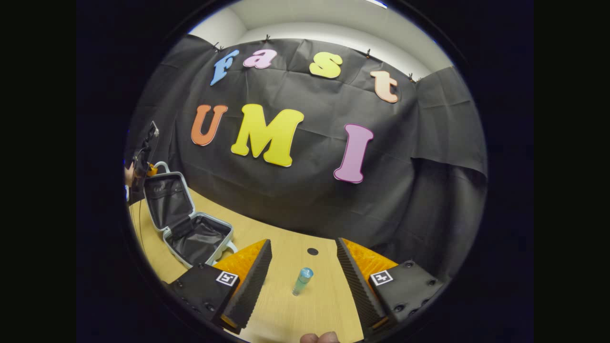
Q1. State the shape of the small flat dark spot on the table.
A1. Round or oval

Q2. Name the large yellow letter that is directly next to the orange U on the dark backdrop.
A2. The letter M

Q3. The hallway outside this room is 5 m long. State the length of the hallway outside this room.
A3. The hallway outside this room is 5 m long.

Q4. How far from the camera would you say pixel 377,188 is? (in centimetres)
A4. 73.7cm

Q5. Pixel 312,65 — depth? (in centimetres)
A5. 69.9cm

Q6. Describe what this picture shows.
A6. A fisheye view shows two gripper jaws over a light wooden table with a small blue-green object and an open case, in front of a black cloth backdrop with colourful letters reading "Fast UMI".

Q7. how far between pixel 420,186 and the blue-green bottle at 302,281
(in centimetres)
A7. 82.8cm

